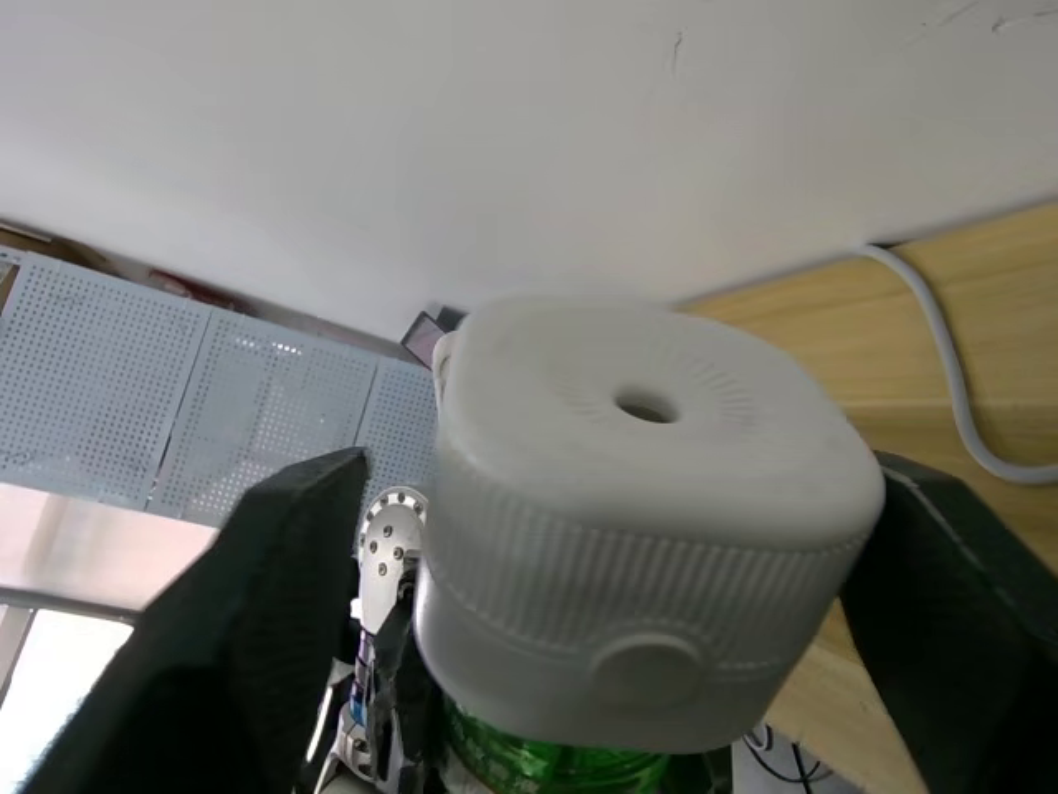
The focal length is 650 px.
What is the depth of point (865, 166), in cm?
32.3
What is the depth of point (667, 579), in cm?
6.8
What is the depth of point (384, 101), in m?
0.387
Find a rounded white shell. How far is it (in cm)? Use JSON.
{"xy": [647, 495], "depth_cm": 6.6}
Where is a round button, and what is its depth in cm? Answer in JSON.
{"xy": [637, 672], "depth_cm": 7.3}
